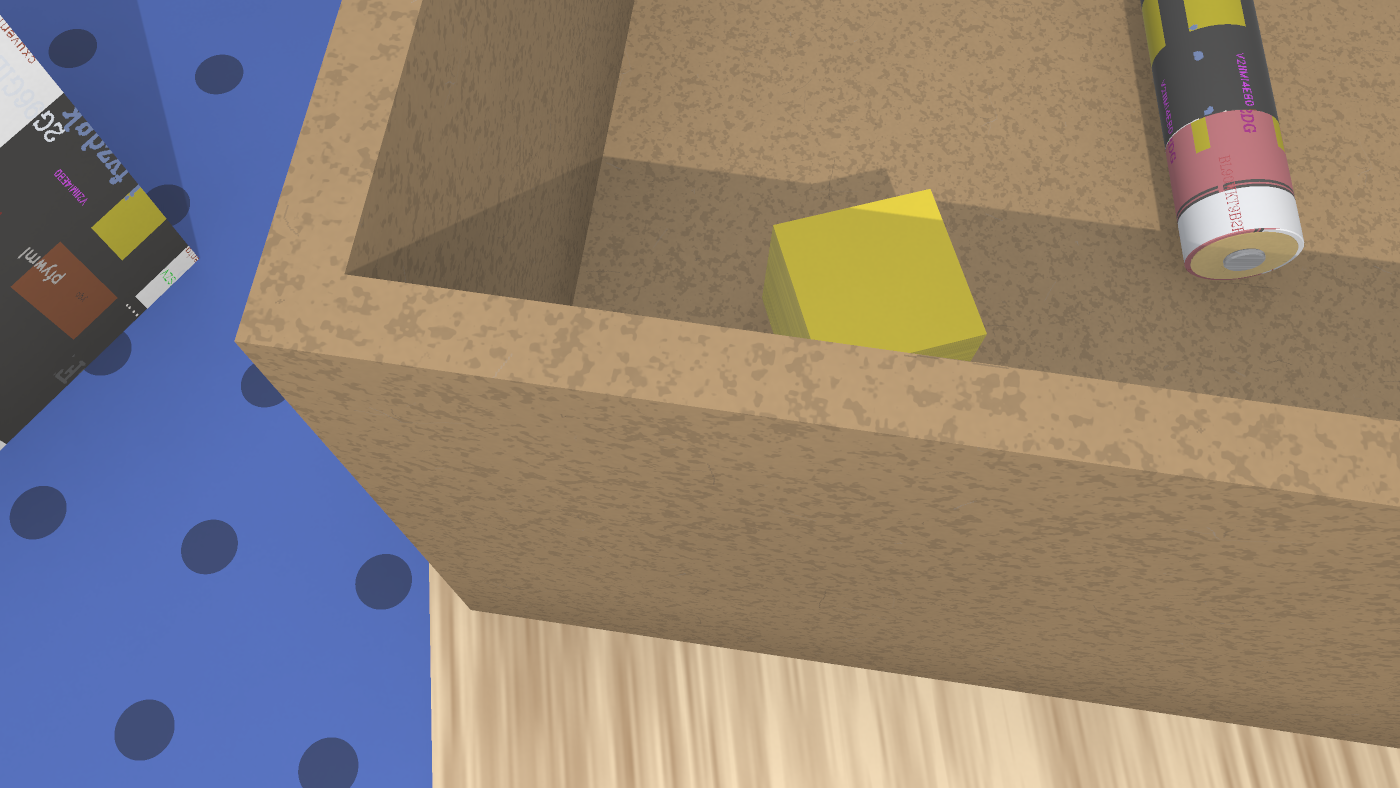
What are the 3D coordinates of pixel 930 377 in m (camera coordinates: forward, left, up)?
(0.098, -0.019, 0.001)

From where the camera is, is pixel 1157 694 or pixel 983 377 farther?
pixel 1157 694

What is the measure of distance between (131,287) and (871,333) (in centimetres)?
13.9

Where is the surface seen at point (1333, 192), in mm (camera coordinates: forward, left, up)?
(241, -130, 41)

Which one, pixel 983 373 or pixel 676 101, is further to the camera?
pixel 676 101

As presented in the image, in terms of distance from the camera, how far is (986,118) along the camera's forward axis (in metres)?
0.25

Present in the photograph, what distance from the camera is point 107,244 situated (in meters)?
0.21

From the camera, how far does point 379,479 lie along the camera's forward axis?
0.439 ft

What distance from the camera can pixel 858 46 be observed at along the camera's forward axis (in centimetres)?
25.2

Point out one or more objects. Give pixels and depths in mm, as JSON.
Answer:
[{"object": "battery", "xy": [1221, 138], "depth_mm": 222}]

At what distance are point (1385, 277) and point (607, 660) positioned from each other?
17.1 centimetres

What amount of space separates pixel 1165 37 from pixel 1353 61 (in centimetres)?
5.0

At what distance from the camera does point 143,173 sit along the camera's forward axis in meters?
0.24

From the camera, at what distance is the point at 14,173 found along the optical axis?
184 millimetres

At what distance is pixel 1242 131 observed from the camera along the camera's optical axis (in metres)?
0.22

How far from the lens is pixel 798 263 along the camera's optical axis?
201mm

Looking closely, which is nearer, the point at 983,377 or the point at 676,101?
the point at 983,377

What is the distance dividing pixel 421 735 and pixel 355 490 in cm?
4.7
